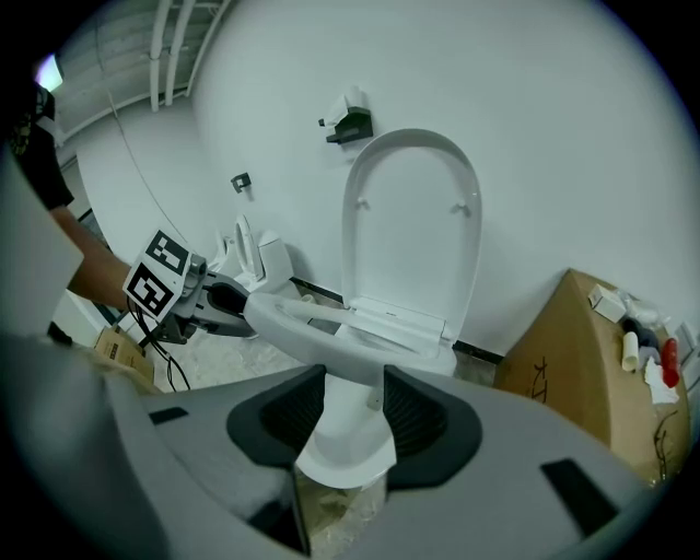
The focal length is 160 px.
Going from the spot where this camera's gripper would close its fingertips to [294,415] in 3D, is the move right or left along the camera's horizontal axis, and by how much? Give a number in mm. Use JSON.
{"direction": "left", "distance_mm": 25}

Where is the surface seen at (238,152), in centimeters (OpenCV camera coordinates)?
(-91.5, -108.6, 97.5)

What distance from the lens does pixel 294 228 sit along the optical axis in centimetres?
112.5

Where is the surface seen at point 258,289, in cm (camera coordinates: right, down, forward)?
(-63.5, 2.6, 104.7)

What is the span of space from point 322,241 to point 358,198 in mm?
621

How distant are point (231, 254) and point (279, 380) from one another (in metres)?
1.865

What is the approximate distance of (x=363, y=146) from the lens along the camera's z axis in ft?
1.712

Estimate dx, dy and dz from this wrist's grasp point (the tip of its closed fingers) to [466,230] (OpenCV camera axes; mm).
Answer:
(277, -183, 224)

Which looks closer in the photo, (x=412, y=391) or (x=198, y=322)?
(x=412, y=391)

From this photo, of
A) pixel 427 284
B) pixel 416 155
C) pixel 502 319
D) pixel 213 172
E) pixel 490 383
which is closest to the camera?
pixel 416 155

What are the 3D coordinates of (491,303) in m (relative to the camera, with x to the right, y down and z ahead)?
(0.593, 0.076, 0.574)

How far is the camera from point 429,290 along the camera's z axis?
0.457 meters

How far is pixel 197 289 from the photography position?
18.4 centimetres

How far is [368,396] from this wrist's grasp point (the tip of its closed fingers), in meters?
0.688

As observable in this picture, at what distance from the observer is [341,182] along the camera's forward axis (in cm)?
68.0

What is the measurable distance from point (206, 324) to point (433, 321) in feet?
1.788

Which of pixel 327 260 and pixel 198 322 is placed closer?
pixel 198 322

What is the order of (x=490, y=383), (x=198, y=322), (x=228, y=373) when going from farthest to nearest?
(x=228, y=373) > (x=490, y=383) > (x=198, y=322)

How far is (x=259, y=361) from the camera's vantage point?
102.2 cm

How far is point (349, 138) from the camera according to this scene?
1.648 feet

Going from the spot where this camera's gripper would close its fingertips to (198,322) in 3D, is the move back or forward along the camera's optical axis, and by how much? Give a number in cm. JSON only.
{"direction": "forward", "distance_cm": 6.9}

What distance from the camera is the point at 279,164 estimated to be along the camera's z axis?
0.826 metres

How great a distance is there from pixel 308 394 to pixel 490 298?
30.25 inches

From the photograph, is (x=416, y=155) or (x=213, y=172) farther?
(x=213, y=172)

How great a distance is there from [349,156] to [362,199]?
12.85 inches

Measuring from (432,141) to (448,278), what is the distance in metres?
0.338

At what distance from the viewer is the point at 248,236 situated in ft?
3.027
